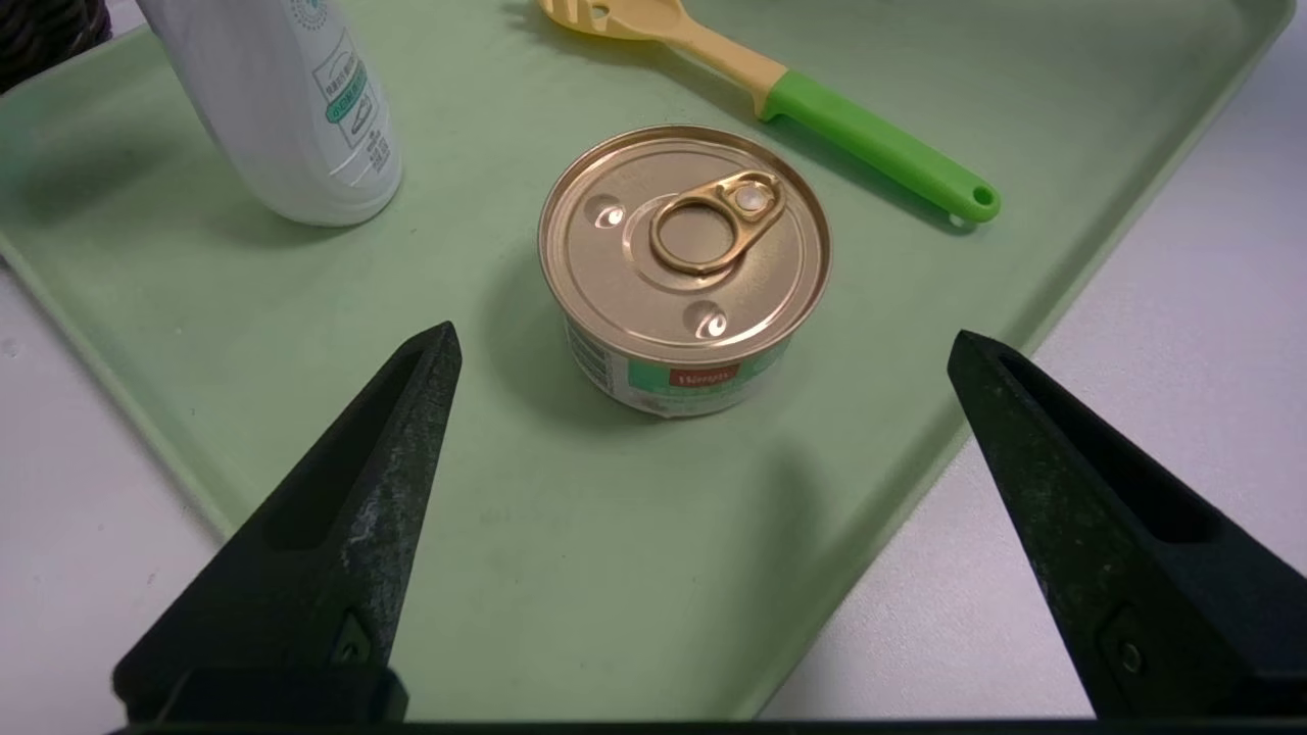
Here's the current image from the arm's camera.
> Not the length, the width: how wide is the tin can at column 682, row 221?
2.5 inches.
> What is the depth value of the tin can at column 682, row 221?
6.0 inches.
